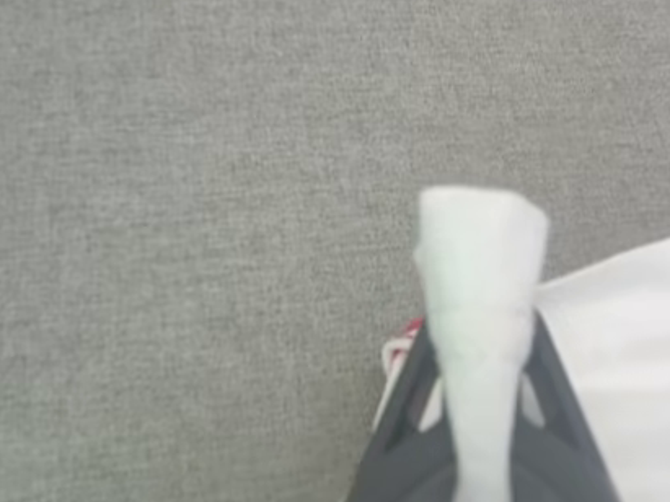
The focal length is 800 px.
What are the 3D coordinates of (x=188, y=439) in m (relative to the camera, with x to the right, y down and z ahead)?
(-0.031, 0.041, 0.182)

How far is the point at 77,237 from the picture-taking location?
204mm

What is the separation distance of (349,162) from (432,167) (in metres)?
0.022

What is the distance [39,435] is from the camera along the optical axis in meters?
0.182

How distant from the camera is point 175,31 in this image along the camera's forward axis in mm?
237

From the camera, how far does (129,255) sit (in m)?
0.202

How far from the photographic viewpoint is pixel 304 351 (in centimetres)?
19.2

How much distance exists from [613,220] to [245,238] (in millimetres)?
97

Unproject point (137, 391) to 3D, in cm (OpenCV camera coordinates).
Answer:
(-4.2, 3.1, 18.7)

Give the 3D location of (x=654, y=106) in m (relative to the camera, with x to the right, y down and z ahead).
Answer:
(0.096, -0.045, 0.230)

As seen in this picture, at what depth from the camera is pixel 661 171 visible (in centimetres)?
21.8

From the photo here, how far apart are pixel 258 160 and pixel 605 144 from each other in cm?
9.7

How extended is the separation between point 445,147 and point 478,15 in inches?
2.08

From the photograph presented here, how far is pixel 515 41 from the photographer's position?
0.240 m

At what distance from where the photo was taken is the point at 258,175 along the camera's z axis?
0.702 feet

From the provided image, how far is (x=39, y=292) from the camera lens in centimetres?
19.7

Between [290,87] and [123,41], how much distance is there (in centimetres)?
4.6
